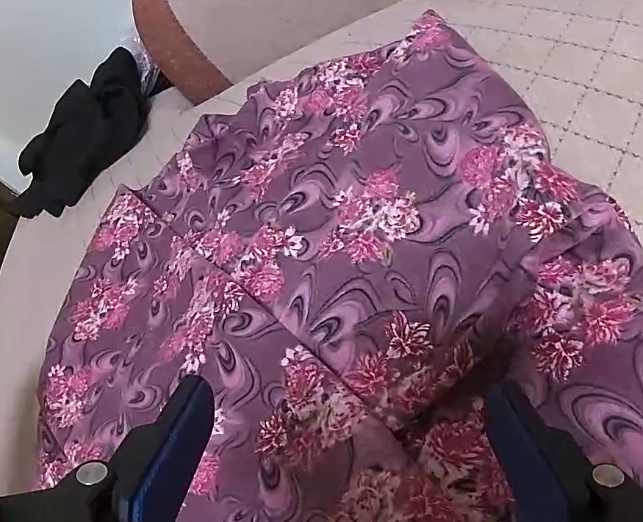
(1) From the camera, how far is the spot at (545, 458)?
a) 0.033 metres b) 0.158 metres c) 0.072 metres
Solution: c
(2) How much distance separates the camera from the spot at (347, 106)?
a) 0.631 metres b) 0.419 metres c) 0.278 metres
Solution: c
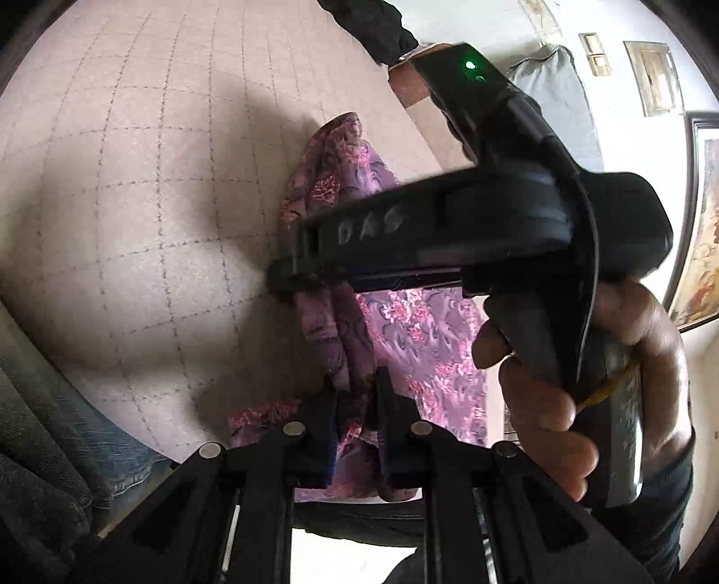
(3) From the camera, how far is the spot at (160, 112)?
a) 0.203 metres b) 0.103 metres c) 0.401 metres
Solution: b
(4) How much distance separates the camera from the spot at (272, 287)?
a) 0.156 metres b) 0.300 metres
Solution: a
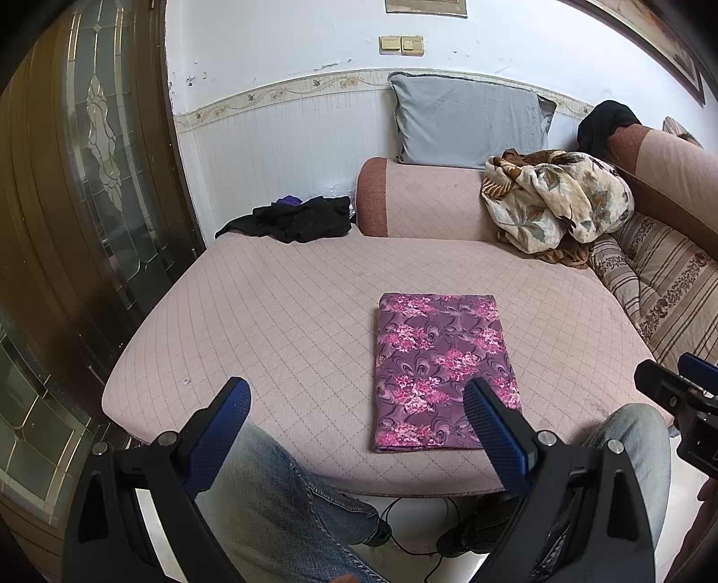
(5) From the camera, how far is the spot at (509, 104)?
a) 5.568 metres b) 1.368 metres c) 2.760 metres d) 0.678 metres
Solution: d
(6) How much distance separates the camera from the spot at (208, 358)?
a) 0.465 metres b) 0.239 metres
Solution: a
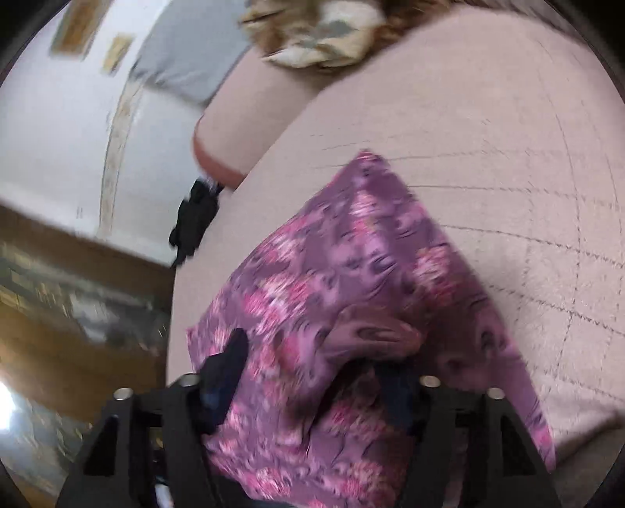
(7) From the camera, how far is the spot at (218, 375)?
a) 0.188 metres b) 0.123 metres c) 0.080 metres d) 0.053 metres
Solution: c
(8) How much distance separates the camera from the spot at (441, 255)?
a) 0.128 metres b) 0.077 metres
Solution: a
